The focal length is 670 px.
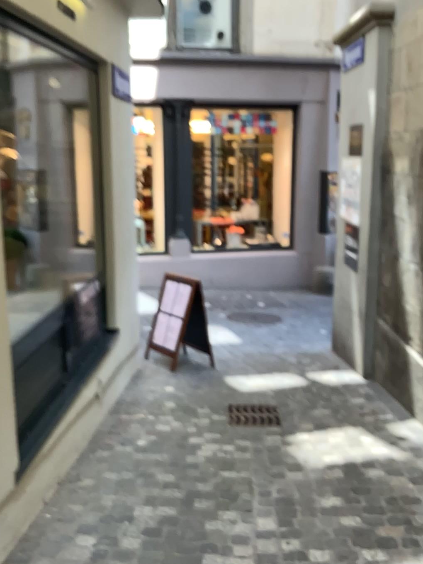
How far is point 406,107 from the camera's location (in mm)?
4658

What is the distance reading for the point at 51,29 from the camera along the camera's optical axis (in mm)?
3261

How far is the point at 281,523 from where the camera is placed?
3.05 m

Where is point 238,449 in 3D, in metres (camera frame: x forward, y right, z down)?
(4.03, 0.16, 1.01)

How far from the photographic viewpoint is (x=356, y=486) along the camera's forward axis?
342cm

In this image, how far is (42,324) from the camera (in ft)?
12.1

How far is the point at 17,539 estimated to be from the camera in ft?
9.14

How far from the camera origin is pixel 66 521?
3024 millimetres

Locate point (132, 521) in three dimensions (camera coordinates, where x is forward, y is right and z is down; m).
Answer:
(3.05, -0.36, 1.09)

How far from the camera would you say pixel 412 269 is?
176 inches

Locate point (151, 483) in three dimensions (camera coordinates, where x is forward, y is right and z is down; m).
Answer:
(3.47, -0.31, 1.05)

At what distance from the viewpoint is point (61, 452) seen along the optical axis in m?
3.58
